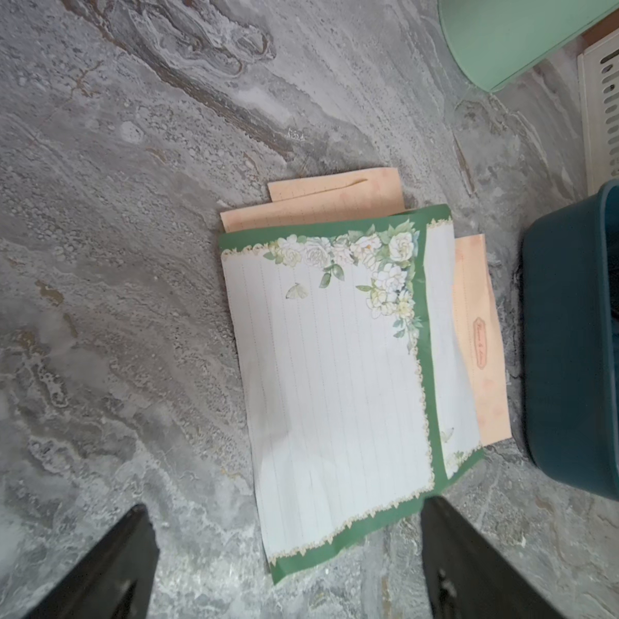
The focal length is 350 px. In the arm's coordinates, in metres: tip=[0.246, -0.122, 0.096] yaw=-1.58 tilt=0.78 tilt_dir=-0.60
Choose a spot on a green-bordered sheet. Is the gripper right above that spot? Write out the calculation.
Green-bordered sheet: at (360, 407)
Going straight down, the gripper lands at: (204, 452)
Error right in the image ≈ 0.084 m
Error up in the image ≈ 0.018 m
Image right, in the arm's axes = (cos(yaw), sin(yaw)) = (cos(-1.58), sin(-1.58)) = (-0.009, -1.000)
Image up, in the arm's axes = (-sin(yaw), cos(yaw)) = (1.000, -0.009)
Move = error right · image right + error up · image up = 0.084 · (-0.009, -1.000) + 0.018 · (1.000, -0.009) = (0.017, -0.084) m
Goal = tip + move = (0.246, -0.122) + (0.017, -0.084) = (0.263, -0.206) m
Length of the move = √(0.017² + (-0.084)²) = 0.086 m
Lined up (within 0.02 m)? 0.086 ≥ 0.02, so no
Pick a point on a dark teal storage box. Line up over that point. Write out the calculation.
Dark teal storage box: at (608, 401)
Going straight down, the gripper lands at: (204, 452)
Error right in the image ≈ 0.263 m
Error up in the image ≈ 0.017 m
Image right, in the arm's axes = (cos(yaw), sin(yaw)) = (cos(-1.58), sin(-1.58)) = (-0.009, -1.000)
Image up, in the arm's axes = (-sin(yaw), cos(yaw)) = (1.000, -0.009)
Move = error right · image right + error up · image up = 0.263 · (-0.009, -1.000) + 0.017 · (1.000, -0.009) = (0.015, -0.263) m
Goal = tip + move = (0.246, -0.122) + (0.015, -0.263) = (0.261, -0.385) m
Length of the move = √(0.015² + (-0.263)²) = 0.263 m
Lined up before the move (within 0.02 m)? 0.263 ≥ 0.02, so no
